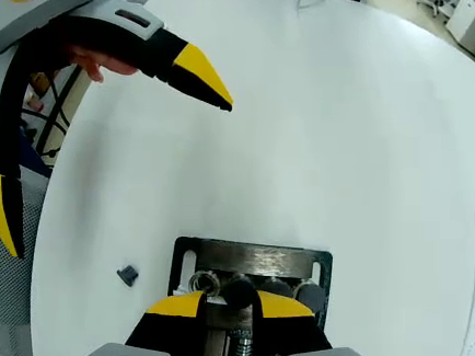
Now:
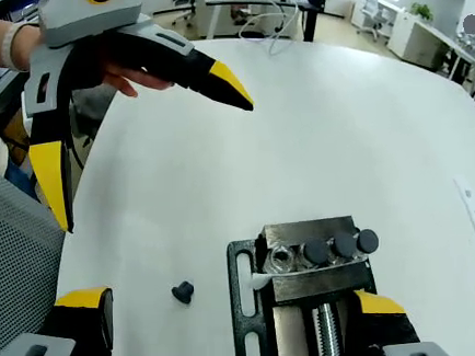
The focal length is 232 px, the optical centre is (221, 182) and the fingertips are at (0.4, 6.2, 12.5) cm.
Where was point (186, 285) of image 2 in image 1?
[129, 271]
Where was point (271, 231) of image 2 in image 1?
[209, 249]
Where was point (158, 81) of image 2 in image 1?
[123, 66]
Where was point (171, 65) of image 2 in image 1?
[133, 49]
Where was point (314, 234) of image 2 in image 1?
[258, 265]
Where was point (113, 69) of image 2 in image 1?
[78, 50]
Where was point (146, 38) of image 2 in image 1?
[101, 20]
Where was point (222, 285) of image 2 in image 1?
[163, 278]
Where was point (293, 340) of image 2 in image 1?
out of view
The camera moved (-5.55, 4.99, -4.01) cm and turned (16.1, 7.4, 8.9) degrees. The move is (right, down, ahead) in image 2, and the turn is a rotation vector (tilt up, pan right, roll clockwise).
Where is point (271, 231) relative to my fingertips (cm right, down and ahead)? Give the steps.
Match in image 1: (209, 249)
Lens distortion: small
With the camera's turn undone = (209, 249) rotated by (-16.1, -7.4, -8.9) degrees = (193, 333)
Shift in y = 333 - 231 = 102 px
Pixels from centre = 333 - 182 = 151 px
Depth = (focal length · move down - pixels from centre · move ahead) / shift = (232 · 4.99 - 151 · (-4.01)) / 102 = (1157.68 - (-605.51)) / 102 = 1763.19 / 102 = 17.3 cm
Right of the camera ≈ 3.9 cm
Down from the camera ≈ 3.8 cm
Offset = (right, down, depth) - fingertips = (3.9, 3.8, 17.3) - (0.4, 6.2, 12.5) = (3.5, -2.4, 4.8) cm
Would closing now pinch that exact spot? no
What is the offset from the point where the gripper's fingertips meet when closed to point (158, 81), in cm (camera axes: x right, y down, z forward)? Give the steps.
Match in image 1: (123, 66)
Lens distortion: too large to triangulate
Estimated depth ≈ 18.5 cm
Right of the camera ≈ -5.6 cm
Down from the camera ≈ -8.9 cm
Offset = (right, down, depth) - fingertips = (-5.6, -8.9, 18.5) - (0.4, 6.2, 12.5) = (-6.0, -15.1, 6.0) cm
Would closing now pinch that exact spot? no
